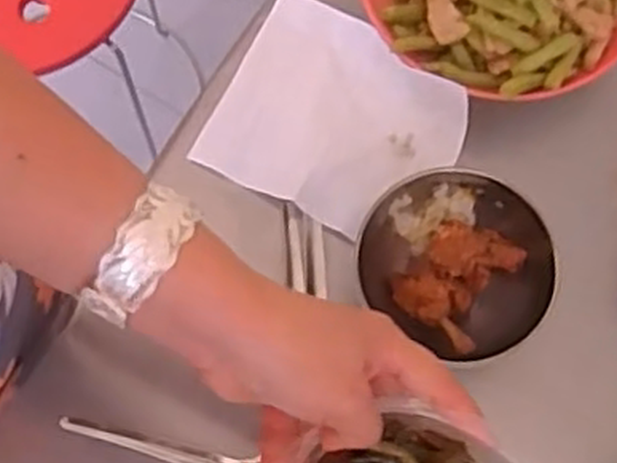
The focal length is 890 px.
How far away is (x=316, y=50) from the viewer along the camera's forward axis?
0.642 metres

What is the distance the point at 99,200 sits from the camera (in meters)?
0.357

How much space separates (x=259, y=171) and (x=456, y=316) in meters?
0.169

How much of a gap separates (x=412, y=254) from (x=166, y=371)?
264 millimetres

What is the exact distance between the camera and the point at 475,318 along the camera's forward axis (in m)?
0.556

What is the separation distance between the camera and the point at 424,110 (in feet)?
2.063

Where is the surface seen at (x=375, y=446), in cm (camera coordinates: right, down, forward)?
(3.0, 9.9, 40.3)

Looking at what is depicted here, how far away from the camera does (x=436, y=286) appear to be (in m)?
0.556

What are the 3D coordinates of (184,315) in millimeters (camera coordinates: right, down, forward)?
(-52, 35, 368)

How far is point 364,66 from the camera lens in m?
0.636

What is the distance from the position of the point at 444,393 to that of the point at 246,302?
0.105m

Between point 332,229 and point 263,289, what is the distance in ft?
0.768

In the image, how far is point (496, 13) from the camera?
60.6 centimetres

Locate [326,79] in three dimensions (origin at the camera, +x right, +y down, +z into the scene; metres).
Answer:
(0.012, -0.105, 0.638)

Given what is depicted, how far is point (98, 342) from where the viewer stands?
745 millimetres

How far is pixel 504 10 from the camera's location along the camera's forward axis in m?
0.604
